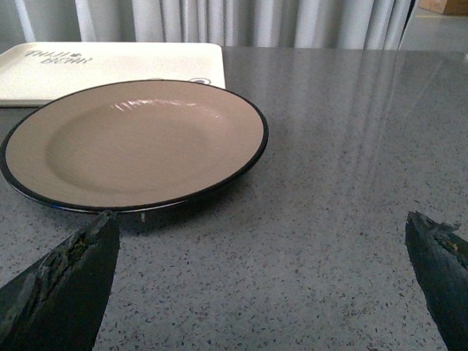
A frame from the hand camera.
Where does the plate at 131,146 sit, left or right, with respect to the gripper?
Left.
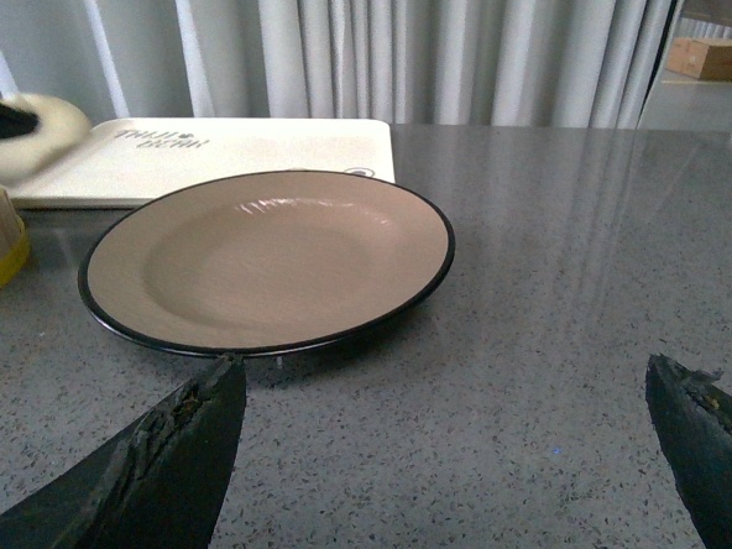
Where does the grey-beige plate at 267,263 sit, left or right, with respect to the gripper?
Left.
